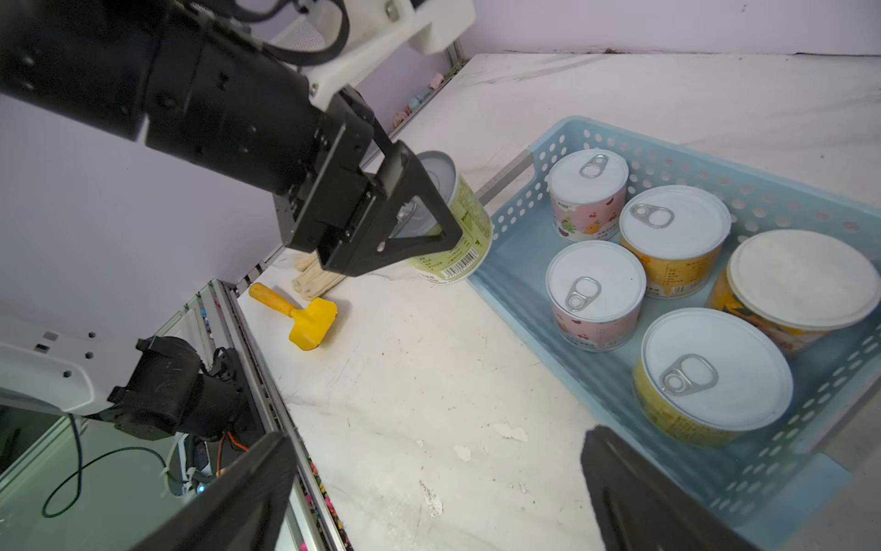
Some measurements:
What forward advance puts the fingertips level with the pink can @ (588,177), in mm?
263
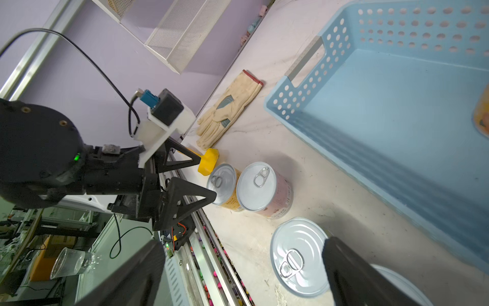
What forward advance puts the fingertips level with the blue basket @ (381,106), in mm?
200
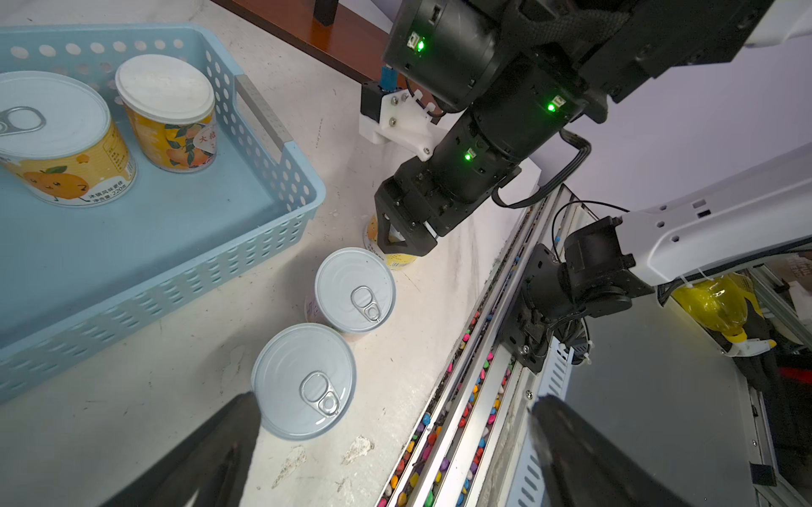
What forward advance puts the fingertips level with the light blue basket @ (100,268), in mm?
139
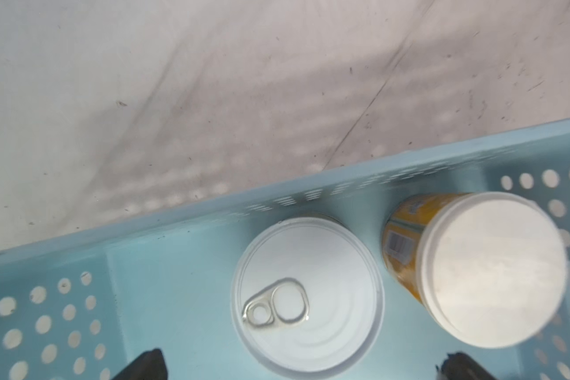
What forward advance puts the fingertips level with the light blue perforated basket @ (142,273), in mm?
101
